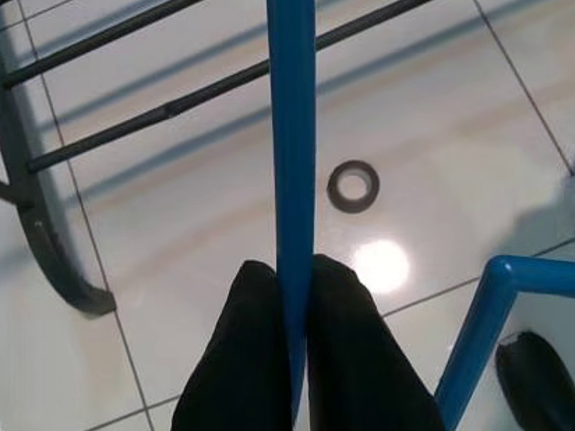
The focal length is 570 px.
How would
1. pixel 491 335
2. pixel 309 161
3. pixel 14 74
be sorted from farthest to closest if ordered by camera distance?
pixel 14 74, pixel 491 335, pixel 309 161

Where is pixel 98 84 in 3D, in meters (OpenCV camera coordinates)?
(-0.242, -0.168, 0.716)

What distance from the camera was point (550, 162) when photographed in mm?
649

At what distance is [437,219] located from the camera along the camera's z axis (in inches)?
25.42

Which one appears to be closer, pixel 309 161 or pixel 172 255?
pixel 309 161

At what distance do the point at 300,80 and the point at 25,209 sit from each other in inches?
21.73

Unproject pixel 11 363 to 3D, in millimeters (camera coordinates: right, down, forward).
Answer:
(-322, 173, 648)

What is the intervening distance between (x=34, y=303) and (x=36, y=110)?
0.248 m

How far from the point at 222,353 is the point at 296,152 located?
0.028 meters

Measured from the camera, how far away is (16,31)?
746 millimetres

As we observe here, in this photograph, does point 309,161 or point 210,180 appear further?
point 210,180

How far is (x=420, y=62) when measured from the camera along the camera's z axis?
68.7 cm

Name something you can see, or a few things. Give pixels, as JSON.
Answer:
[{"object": "blue hanger", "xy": [286, 84]}]

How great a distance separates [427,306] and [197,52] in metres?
0.410

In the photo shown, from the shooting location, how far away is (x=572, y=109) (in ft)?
2.165

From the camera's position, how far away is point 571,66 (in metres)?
0.671

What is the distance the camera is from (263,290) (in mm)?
85

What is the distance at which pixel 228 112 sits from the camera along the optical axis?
2.263ft
